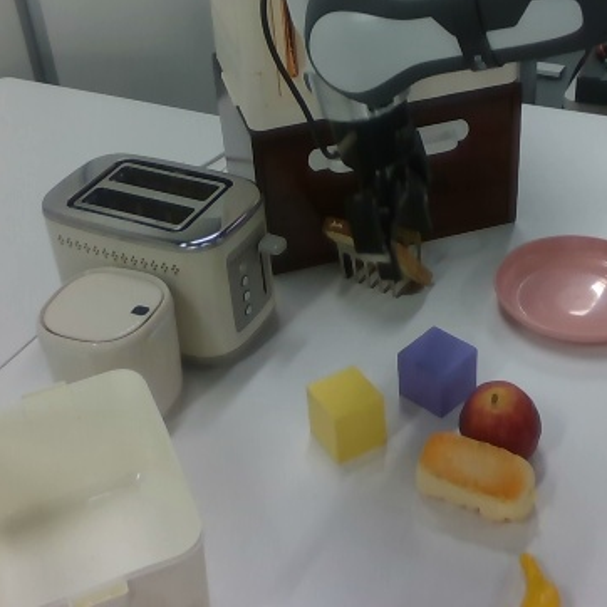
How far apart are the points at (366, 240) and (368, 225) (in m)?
0.025
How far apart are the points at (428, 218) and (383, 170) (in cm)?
12.0
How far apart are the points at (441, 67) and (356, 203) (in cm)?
22.1
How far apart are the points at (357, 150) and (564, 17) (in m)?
0.295
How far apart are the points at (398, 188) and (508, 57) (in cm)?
26.7
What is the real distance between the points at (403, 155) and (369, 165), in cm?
3.2
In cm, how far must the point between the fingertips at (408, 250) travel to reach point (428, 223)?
4.5
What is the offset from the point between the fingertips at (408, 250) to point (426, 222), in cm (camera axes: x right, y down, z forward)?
2.2, -2.8, 2.7
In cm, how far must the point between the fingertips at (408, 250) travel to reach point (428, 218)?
4.6
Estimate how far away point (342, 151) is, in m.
0.958
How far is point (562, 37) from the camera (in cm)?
69.2
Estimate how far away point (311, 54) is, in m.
0.789
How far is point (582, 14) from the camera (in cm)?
67.6
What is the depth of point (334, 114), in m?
0.926
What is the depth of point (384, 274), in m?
0.982
